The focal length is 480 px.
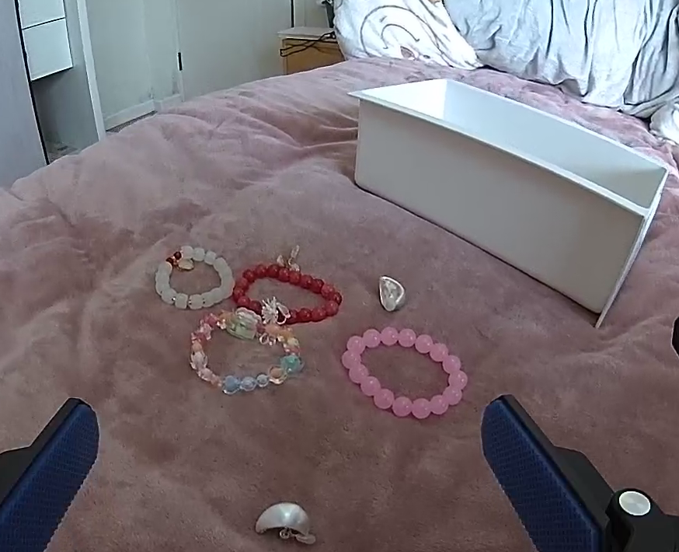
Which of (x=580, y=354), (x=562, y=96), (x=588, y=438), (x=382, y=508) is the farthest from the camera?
(x=562, y=96)

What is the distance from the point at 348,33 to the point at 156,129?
0.684m

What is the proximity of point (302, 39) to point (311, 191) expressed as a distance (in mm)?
1312

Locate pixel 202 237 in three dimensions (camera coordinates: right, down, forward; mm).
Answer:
(-116, -33, 392)

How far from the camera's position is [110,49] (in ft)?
6.748

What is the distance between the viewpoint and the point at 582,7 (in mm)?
838

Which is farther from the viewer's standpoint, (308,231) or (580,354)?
(308,231)

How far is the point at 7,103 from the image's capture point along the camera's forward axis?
1.238 metres

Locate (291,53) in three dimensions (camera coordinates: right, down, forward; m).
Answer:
(-0.157, -0.799, 1.579)

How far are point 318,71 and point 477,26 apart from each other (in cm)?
43.0

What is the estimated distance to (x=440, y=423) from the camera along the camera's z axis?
10.28 inches

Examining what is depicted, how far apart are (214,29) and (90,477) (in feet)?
7.987

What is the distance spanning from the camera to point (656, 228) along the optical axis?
45.8cm

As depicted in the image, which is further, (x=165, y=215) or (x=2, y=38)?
(x=2, y=38)

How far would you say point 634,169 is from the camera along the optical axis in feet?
1.361

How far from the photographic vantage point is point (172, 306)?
31.4 centimetres

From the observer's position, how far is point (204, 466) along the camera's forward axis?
0.223 metres
